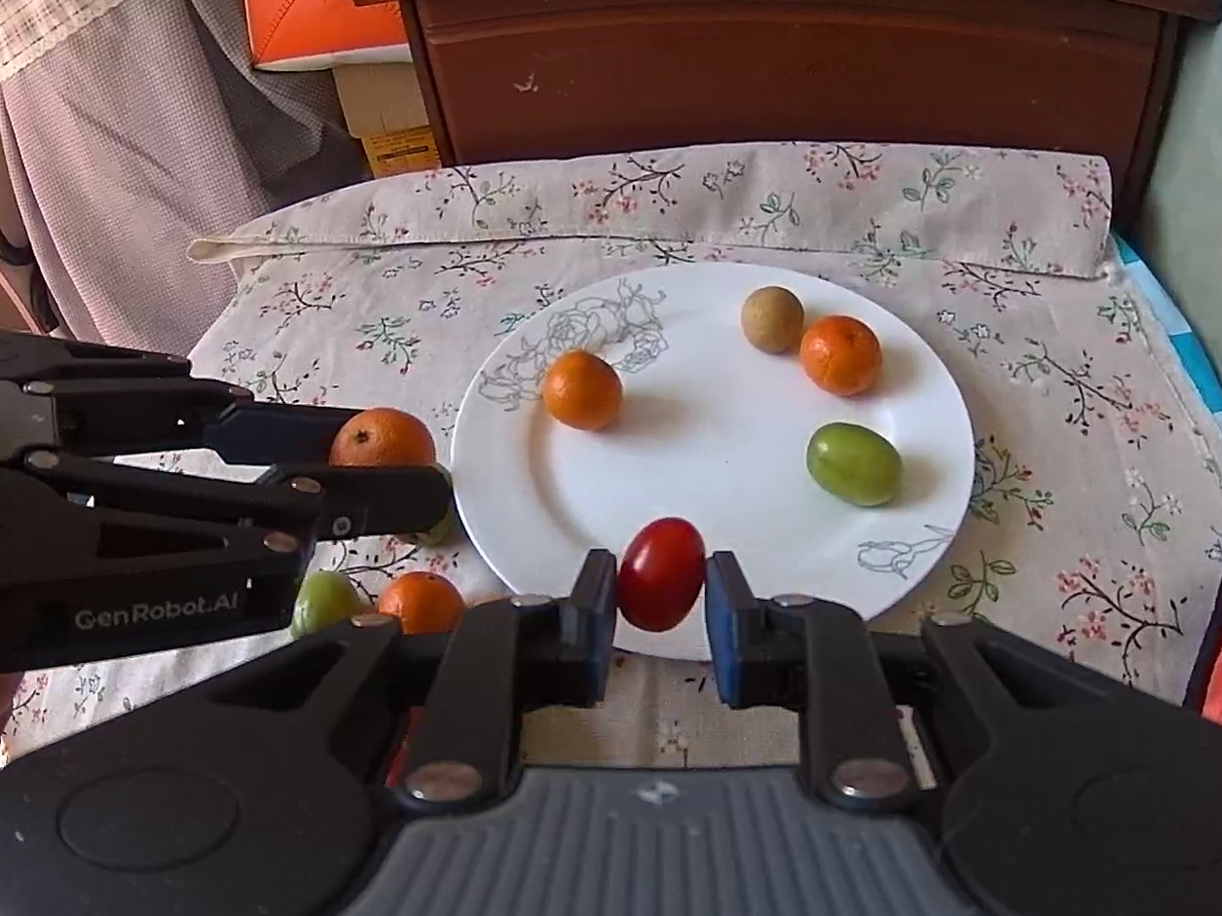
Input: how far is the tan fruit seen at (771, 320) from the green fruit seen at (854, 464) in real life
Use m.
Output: 0.085 meters.
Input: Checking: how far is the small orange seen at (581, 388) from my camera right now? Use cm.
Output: 27.7 centimeters.
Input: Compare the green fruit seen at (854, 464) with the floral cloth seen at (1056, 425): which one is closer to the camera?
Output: The green fruit.
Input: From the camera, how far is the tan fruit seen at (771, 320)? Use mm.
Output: 305 millimeters.
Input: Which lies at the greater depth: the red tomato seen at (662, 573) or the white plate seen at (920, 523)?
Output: The white plate.
